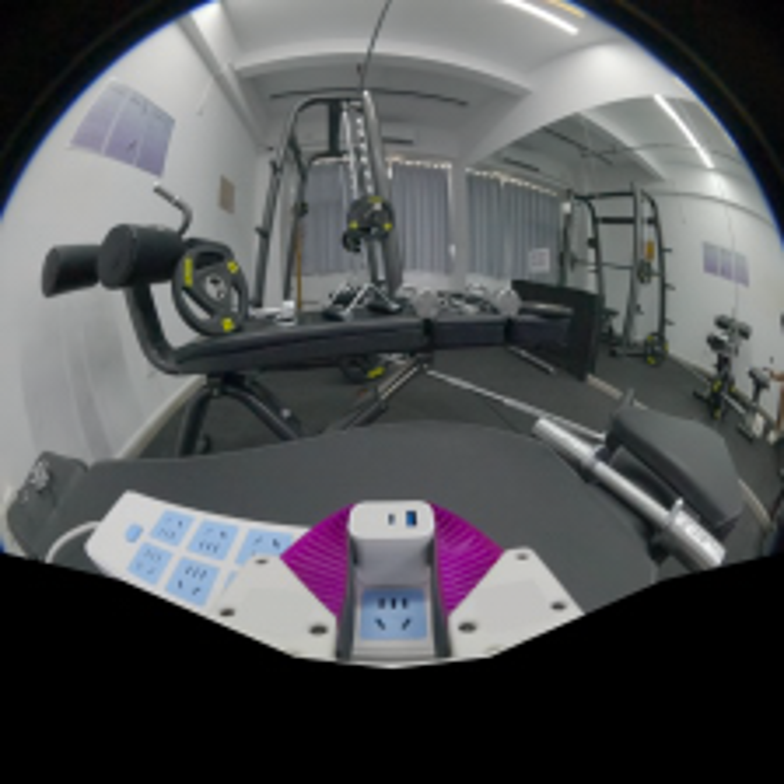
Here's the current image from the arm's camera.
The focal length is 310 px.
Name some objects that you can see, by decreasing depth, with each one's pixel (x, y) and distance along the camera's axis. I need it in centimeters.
- gray curtain: [530, 215]; 420.5 cm
- gray curtain: [484, 194]; 396.9 cm
- gray curtain: [418, 194]; 384.2 cm
- gray curtain: [327, 190]; 357.5 cm
- black weight plate: [358, 369]; 200.2 cm
- silver dumbbell: [509, 302]; 78.2 cm
- silver dumbbell: [425, 306]; 76.2 cm
- black weight plate: [225, 299]; 68.2 cm
- black weight bench: [232, 365]; 64.4 cm

